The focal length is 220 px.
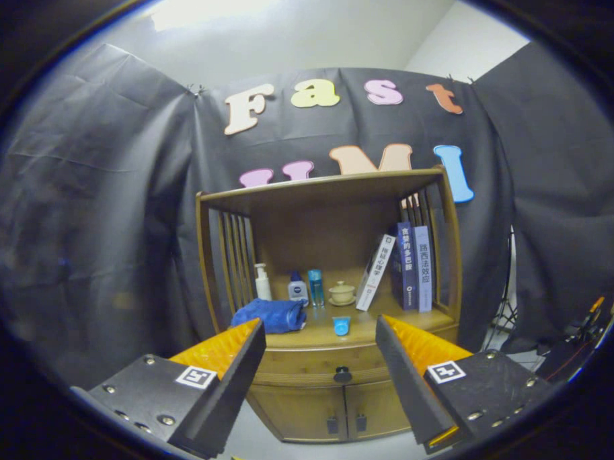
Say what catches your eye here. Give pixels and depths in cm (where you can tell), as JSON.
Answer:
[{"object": "white pump bottle", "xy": [263, 282], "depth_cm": 67.1}, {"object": "crumpled blue cloth", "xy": [271, 315], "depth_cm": 48.0}, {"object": "small blue cup", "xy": [341, 326], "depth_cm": 43.0}, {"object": "wooden cabinet", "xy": [329, 402]}, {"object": "lidded tea cup", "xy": [342, 292], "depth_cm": 64.2}, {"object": "dark round knob", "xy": [342, 375], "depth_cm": 34.1}]

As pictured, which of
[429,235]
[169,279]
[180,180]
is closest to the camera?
[429,235]

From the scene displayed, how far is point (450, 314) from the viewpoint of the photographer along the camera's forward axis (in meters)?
0.40

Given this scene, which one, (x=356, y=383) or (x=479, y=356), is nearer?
(x=479, y=356)

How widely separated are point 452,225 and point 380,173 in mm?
200

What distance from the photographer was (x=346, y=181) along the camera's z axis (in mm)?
448

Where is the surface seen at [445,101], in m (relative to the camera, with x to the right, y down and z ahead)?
(0.780, -0.874, 0.869)

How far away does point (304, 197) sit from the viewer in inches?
22.03

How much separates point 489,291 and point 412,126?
1018mm

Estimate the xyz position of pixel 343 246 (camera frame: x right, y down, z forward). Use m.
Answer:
(0.130, 0.065, 0.766)

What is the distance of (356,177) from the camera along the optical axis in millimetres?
429

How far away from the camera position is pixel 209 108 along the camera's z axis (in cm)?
93.2

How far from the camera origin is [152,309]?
58.7 cm

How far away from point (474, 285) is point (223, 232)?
1.04 m

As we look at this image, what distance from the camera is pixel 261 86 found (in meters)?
0.94

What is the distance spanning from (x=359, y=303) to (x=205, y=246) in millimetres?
440

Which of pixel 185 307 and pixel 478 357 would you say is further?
pixel 185 307

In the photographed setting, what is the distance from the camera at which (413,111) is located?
0.87 m
